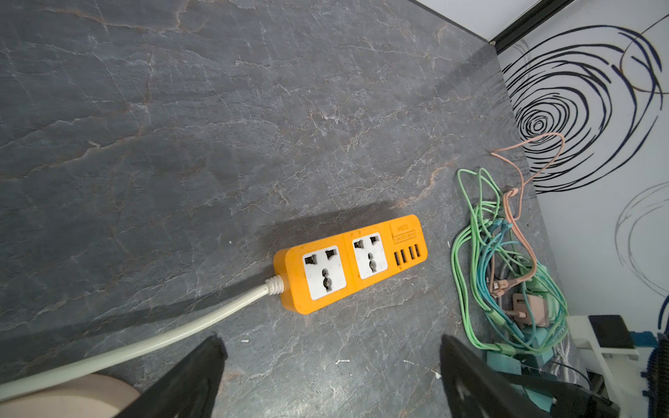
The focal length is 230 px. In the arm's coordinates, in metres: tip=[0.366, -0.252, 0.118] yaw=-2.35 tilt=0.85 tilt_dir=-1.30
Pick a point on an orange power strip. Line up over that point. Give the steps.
Orange power strip: at (349, 264)
Spot straight below the gripper: (260, 312)
Offset right in the picture ≈ 0.066 m
Offset up in the picture ≈ 0.036 m
Picture right, in the arm's axes = (cos(yaw), sin(yaw)) = (cos(-2.35), sin(-2.35)) = (-0.703, -0.711)
Picture up, in the arm's axes = (-sin(yaw), cos(yaw)) = (0.711, -0.703)
Move = offset right × picture right + offset up × picture up = 0.066 × (-0.703, -0.711) + 0.036 × (0.711, -0.703) = (-0.021, -0.072) m
Goal = tip + move = (0.366, -0.252) + (-0.021, -0.072) = (0.345, -0.324) m
Length of the move = √((-0.021)² + (-0.072)²) = 0.075 m
Lined up before the move (within 0.02 m)? 0.075 ≥ 0.02, so no
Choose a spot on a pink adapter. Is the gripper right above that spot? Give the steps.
Pink adapter: at (526, 307)
Spot straight below the gripper: (260, 312)
Offset right in the picture ≈ 0.391 m
Offset up in the picture ≈ -0.020 m (as if seen from straight overhead; perspective puts the point's pixel above the landing spot)
Picture right, in the arm's axes = (cos(yaw), sin(yaw)) = (cos(-2.35), sin(-2.35)) = (-0.703, -0.711)
Picture up, in the arm's axes = (-sin(yaw), cos(yaw)) = (0.711, -0.703)
Move = offset right × picture right + offset up × picture up = 0.391 × (-0.703, -0.711) + (-0.020) × (0.711, -0.703) = (-0.289, -0.264) m
Goal = tip + move = (0.366, -0.252) + (-0.289, -0.264) = (0.077, -0.516) m
Length of the move = √((-0.289)² + (-0.264)²) = 0.391 m
Lined up (within 0.02 m)? 0.391 ≥ 0.02, so no
